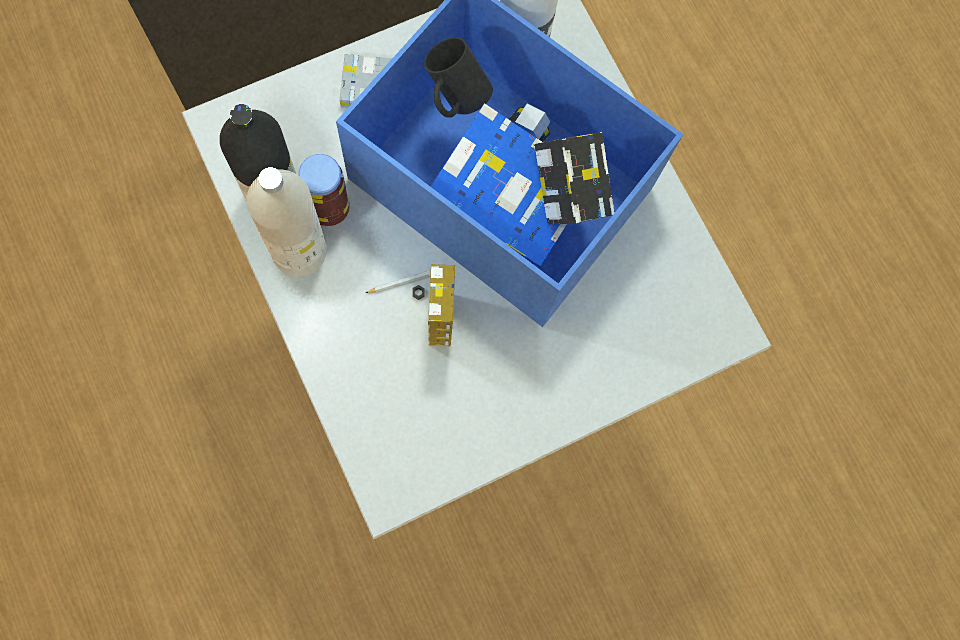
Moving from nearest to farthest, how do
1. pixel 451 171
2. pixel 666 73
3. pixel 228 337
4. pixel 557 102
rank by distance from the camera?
pixel 451 171 → pixel 557 102 → pixel 228 337 → pixel 666 73

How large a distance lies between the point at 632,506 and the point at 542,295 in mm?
1140

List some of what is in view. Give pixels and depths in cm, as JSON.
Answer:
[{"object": "pencil", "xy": [400, 281], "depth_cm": 164.5}]

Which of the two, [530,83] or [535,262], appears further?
[530,83]

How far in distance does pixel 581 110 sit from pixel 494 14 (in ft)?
0.66

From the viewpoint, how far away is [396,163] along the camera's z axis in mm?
1467

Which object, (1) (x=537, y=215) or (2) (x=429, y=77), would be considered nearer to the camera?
(1) (x=537, y=215)

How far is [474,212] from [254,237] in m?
0.38

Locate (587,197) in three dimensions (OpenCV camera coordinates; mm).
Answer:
(153, -174, 1473)

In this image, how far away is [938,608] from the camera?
2.48 m

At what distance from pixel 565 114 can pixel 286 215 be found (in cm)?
52.1

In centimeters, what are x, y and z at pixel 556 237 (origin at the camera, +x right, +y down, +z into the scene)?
(11.4, -12.3, 154.1)

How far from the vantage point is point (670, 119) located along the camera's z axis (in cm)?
274.5

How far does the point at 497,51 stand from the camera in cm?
165.7

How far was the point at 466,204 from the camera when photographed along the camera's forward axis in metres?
1.53

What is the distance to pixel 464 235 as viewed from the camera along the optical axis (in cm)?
151.8

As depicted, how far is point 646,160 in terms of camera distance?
5.328 feet

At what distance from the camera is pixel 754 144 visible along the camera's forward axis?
2739mm
